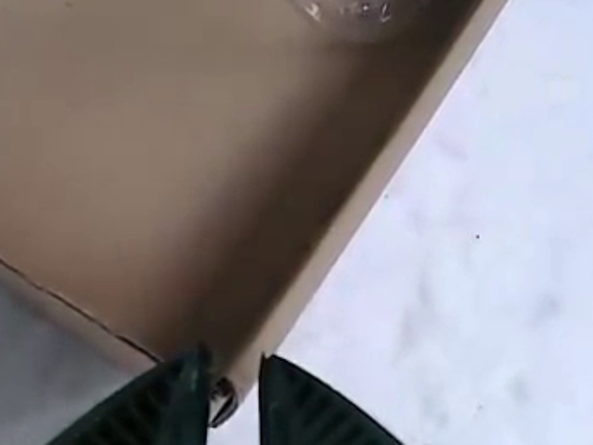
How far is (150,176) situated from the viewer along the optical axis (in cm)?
20.7

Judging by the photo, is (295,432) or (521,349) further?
(521,349)

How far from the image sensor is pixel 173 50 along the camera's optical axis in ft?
0.728

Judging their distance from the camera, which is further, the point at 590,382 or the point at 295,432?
the point at 590,382

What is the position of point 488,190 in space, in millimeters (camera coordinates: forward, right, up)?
(225, 55, 9)

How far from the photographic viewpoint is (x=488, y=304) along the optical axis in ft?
0.695

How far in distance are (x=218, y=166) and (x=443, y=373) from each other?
81 millimetres

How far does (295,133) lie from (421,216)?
0.138 feet

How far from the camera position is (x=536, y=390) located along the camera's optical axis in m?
0.205

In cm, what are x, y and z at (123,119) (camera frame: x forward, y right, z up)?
(21.1, -4.7, 2.7)

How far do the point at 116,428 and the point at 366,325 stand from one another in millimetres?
99

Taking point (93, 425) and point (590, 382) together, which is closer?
point (93, 425)

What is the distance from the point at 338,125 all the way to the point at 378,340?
0.204 feet

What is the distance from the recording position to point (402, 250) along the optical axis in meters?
0.214

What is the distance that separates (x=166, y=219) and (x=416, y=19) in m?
0.098

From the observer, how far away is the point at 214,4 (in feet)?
0.754

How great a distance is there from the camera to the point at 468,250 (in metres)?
0.217

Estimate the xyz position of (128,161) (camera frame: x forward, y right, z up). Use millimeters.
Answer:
(207, -45, 16)

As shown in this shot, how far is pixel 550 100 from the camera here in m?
0.241

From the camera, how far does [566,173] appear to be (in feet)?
0.761

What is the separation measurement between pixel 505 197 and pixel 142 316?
4.26 inches
